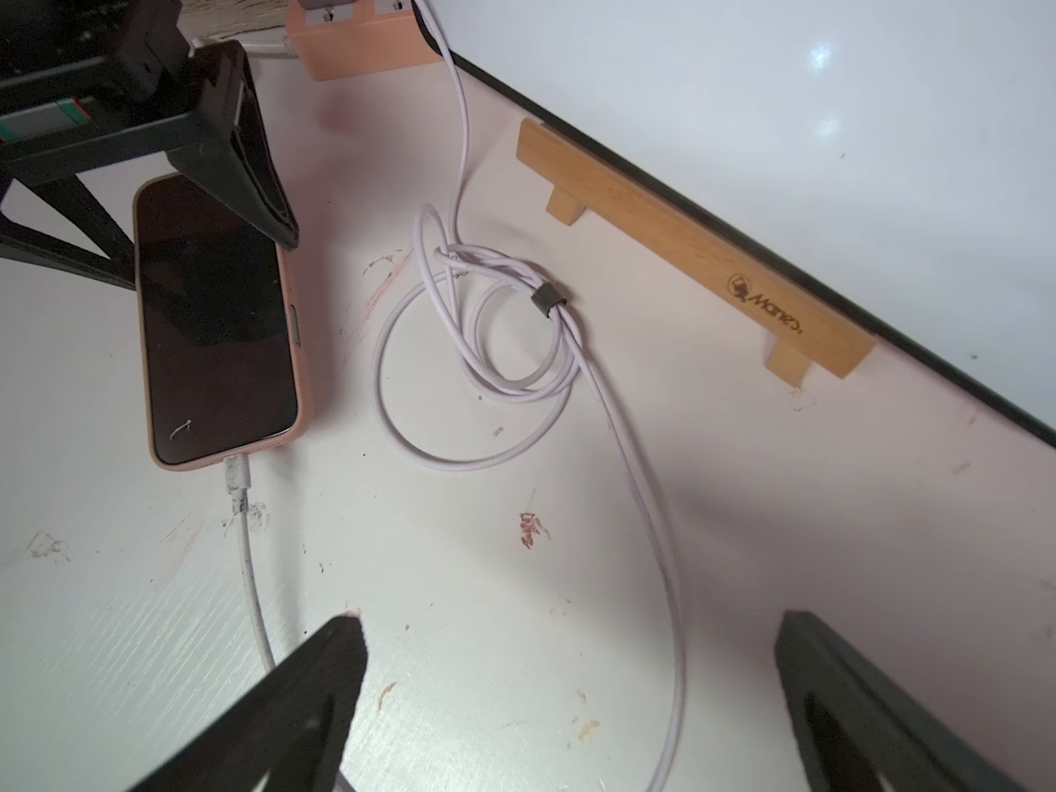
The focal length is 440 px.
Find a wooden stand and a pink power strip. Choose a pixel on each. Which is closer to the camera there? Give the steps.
Wooden stand: at (686, 246), depth ≈ 20.3 cm
Pink power strip: at (363, 34), depth ≈ 31.7 cm
Depths: 20.3 < 31.7
Closer to the camera: wooden stand
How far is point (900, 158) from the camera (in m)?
0.160
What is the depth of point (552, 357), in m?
0.247
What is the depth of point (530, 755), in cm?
18.5
